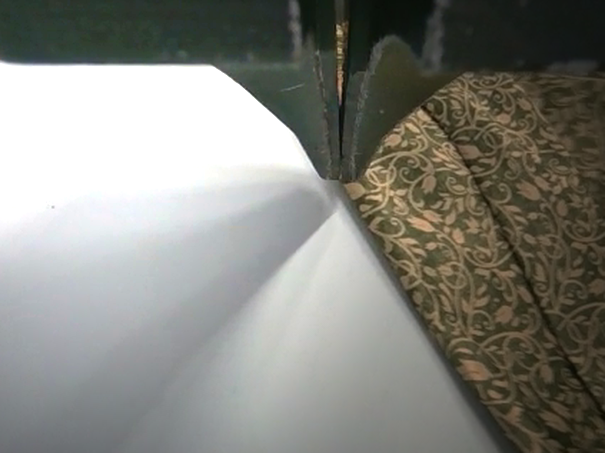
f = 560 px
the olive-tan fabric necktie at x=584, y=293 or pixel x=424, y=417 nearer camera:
Pixel x=424, y=417.
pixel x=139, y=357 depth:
10.9 centimeters.
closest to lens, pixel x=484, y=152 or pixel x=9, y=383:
Pixel x=9, y=383.
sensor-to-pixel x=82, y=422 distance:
9.8 centimeters.
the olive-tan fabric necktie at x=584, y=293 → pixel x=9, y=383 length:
13.6 centimeters.
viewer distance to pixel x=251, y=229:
14.3 centimeters.
